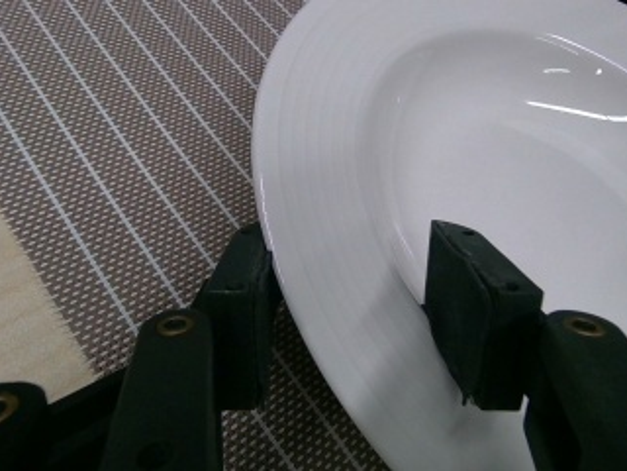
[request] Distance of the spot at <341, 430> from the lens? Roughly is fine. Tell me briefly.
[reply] The spot at <341, 430> appears at a camera distance of 108 mm.
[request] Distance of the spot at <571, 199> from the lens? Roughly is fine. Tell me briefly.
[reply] The estimated depth of the spot at <571, 199> from the camera is 161 mm.
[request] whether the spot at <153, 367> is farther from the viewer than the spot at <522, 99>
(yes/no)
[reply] no
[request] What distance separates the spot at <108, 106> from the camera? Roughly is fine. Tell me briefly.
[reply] In camera coordinates, the spot at <108, 106> has a depth of 140 mm.
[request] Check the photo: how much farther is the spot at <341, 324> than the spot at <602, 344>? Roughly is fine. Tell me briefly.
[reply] In this image, the spot at <341, 324> is behind the spot at <602, 344> by roughly 22 mm.
